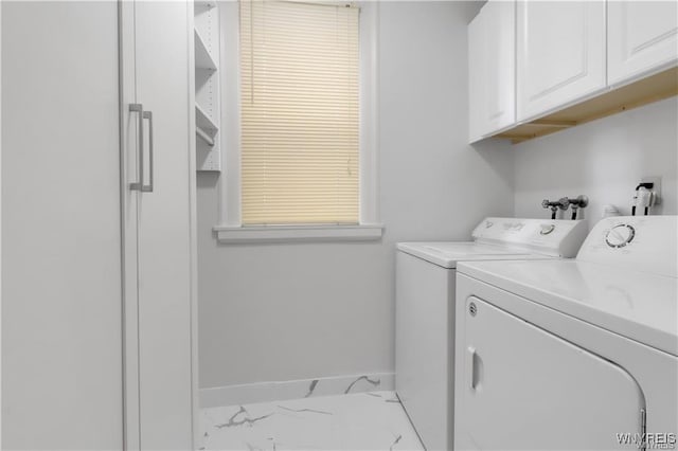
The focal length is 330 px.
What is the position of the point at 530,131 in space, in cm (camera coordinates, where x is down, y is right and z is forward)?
(-49, 100, 175)

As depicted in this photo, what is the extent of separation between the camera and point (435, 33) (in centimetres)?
196

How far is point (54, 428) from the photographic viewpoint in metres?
0.47

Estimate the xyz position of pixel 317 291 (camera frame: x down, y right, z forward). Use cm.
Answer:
(38, -12, 192)

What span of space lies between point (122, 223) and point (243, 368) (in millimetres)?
1403

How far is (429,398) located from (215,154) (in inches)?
61.1

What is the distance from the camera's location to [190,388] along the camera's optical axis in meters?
1.26

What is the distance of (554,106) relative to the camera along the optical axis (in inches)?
49.9

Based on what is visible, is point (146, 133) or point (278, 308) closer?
point (146, 133)

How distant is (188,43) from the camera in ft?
3.99

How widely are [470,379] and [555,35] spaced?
1.28 metres

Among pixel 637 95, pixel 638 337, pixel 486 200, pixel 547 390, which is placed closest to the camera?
pixel 638 337

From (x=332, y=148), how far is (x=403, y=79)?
570 millimetres

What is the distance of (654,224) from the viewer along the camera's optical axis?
1.02 m

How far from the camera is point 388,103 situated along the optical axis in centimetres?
193

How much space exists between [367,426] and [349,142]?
1.51m

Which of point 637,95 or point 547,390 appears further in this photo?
point 637,95

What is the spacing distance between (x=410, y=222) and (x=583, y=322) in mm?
1328

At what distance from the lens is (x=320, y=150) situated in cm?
194

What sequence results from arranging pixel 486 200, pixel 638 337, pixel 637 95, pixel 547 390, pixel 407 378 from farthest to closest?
1. pixel 486 200
2. pixel 407 378
3. pixel 637 95
4. pixel 547 390
5. pixel 638 337

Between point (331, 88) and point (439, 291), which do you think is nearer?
point (439, 291)

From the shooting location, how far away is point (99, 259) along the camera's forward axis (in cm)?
61

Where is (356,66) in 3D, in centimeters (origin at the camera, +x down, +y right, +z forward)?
(-93, 10, 195)
